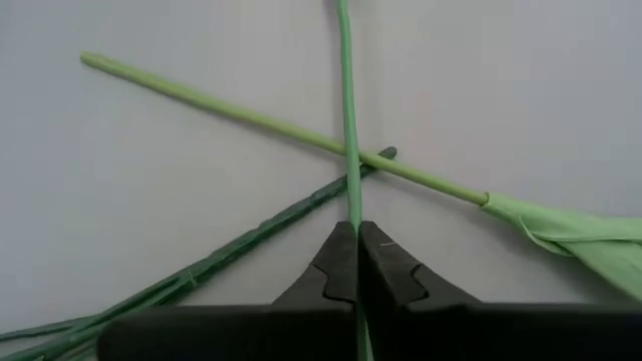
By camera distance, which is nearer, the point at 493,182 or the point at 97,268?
the point at 97,268

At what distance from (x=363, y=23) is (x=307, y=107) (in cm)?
5.8

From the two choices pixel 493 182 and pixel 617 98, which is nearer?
pixel 493 182

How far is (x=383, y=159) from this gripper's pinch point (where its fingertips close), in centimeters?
3.4

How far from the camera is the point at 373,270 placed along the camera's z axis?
7.9 centimetres

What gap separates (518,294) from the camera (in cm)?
11.7

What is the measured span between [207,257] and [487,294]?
101 mm

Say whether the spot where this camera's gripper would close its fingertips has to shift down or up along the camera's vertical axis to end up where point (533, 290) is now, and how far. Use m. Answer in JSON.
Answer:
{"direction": "down", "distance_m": 0.021}

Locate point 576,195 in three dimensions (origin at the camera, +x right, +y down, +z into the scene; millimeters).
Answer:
(104, 5, 134)

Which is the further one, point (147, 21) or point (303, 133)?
point (147, 21)

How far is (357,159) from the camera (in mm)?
127

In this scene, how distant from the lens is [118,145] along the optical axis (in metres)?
0.129

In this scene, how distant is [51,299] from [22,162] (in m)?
0.055

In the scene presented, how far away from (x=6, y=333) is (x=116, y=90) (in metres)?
0.094

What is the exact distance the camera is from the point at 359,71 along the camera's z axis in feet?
0.493

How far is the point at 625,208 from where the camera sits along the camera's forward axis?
133 millimetres

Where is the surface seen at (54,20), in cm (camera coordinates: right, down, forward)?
(-12.5, -7.5, 14.9)

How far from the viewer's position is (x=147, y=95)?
13.8cm

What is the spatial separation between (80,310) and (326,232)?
0.281 ft

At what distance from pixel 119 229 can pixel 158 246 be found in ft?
0.053

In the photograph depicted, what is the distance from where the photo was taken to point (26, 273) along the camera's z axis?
10.9 cm

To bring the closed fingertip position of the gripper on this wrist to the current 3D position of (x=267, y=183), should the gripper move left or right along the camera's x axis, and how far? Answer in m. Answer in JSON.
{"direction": "left", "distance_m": 0.033}

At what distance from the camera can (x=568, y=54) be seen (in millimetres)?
164

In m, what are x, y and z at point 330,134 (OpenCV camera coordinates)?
(0.002, -0.020, 0.137)

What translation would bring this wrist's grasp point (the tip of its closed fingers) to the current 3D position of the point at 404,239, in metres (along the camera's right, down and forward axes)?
(0.019, 0.003, 0.013)
